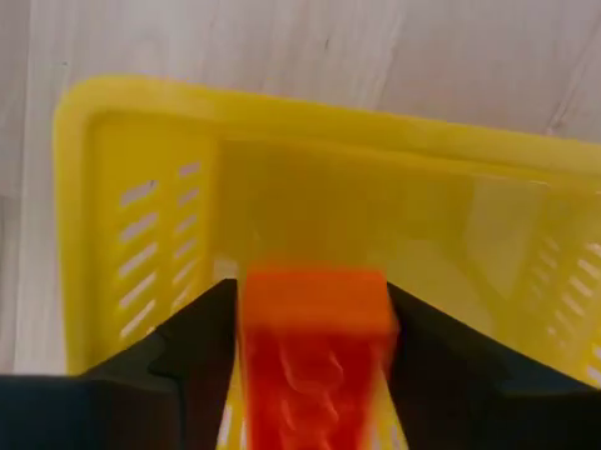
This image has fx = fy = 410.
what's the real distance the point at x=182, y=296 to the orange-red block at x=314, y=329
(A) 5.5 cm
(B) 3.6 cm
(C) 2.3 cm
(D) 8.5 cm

A

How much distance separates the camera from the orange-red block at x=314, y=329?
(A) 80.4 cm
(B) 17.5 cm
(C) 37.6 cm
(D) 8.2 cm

D

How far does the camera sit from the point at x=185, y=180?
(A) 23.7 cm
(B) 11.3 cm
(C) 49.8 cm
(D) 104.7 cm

B

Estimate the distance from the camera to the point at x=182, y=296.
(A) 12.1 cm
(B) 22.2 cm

A

